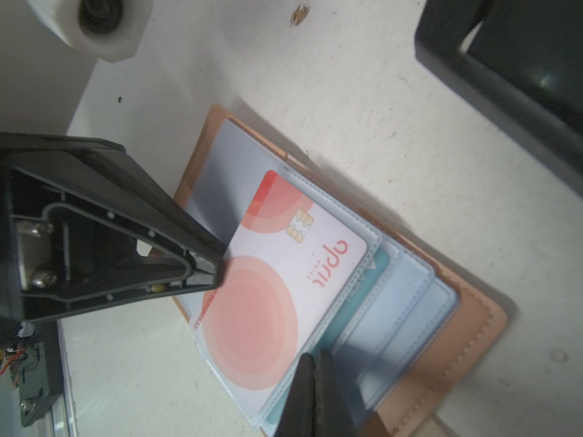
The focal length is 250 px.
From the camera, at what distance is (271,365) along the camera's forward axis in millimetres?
99

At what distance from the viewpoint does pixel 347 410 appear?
0.208 feet

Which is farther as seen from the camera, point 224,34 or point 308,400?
point 224,34

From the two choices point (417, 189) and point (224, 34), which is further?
point (224, 34)

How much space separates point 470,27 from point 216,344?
0.138m

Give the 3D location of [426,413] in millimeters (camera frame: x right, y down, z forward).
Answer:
(45, 61, 79)

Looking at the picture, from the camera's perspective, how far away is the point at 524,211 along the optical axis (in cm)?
7.4

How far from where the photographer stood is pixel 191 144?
16.4 cm

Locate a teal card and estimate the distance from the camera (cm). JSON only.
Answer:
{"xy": [382, 264], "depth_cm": 8.5}

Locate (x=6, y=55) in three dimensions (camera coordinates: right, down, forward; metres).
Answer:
(-0.097, -0.052, 0.088)

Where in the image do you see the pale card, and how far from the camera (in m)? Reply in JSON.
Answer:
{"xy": [273, 295], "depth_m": 0.100}

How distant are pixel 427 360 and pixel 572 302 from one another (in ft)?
0.140

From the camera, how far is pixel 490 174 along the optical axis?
80 mm

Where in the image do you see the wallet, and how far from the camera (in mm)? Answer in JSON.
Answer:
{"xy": [471, 322], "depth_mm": 77}

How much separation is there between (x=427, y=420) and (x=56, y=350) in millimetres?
311

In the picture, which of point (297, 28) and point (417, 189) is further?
point (297, 28)

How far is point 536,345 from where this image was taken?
2.70 inches

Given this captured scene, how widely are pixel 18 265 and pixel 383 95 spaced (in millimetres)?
160

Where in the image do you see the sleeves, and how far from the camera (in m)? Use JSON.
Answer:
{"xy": [413, 303], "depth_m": 0.081}

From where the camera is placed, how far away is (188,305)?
0.129 metres

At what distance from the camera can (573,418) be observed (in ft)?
0.206
